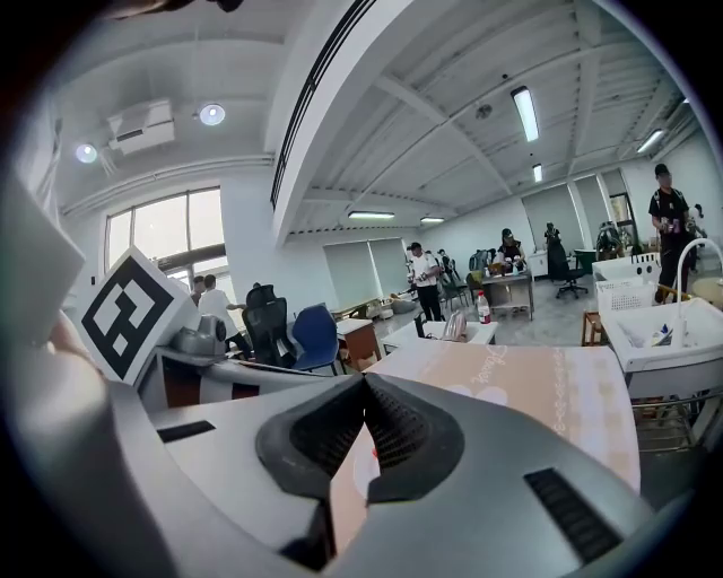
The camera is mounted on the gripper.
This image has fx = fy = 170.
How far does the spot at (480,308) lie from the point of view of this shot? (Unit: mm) Looks like 898 millimetres.
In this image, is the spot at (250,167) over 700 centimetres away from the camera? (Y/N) N
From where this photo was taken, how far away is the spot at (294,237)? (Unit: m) Approximately 4.088 metres.
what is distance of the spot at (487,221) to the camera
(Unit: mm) I'd estimate 4159 millimetres.
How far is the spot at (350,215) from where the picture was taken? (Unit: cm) Its depth is about 312.5 centimetres.
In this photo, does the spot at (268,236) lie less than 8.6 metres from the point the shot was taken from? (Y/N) Y
